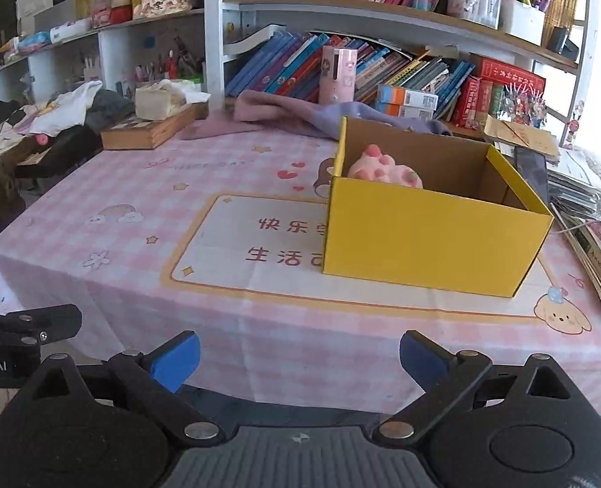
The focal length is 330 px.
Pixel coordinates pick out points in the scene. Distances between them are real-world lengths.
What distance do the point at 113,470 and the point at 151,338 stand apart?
371mm

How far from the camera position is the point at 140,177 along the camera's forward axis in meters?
0.543

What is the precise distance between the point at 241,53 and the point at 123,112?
36.6cm

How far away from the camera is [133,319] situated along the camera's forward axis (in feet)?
1.160

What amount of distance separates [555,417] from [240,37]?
110.1 cm

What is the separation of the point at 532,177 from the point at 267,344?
570 mm

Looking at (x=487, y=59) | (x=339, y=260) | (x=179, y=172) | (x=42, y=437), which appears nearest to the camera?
(x=42, y=437)

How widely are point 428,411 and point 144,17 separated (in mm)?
955

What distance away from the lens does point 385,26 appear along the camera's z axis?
790 mm

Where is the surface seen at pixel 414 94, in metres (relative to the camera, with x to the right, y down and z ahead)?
(0.279, -0.368, 0.721)

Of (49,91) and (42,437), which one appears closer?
(42,437)

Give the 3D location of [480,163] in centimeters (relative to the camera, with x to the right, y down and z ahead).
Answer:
(28.3, -12.9, 45.5)

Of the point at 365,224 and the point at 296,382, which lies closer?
the point at 365,224

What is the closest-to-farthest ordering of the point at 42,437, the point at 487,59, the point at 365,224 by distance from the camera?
the point at 42,437
the point at 365,224
the point at 487,59

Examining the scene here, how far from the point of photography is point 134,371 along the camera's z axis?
0.072 metres

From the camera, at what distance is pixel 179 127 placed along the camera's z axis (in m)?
0.739

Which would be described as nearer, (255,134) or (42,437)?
(42,437)

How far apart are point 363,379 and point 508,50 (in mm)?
1074

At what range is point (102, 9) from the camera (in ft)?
2.268

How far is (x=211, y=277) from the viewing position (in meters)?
0.355

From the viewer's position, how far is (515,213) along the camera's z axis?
0.910 feet

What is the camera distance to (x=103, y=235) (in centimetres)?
40.5

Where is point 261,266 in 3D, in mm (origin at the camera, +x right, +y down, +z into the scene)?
(-44, 25, 373)
